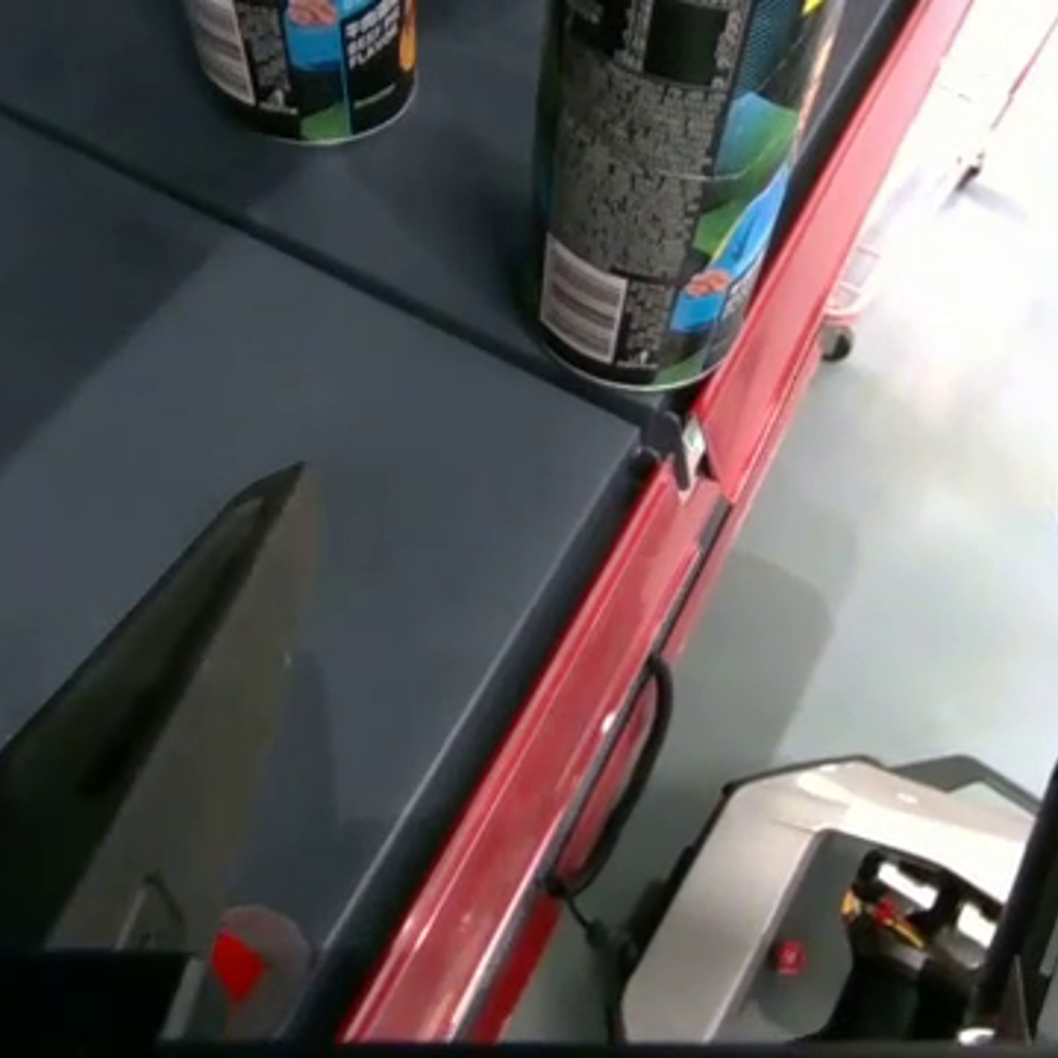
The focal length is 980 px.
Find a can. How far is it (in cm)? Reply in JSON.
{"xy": [677, 83], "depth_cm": 19.8}
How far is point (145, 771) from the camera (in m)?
0.078
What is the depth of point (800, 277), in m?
0.333
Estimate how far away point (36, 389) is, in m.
0.254
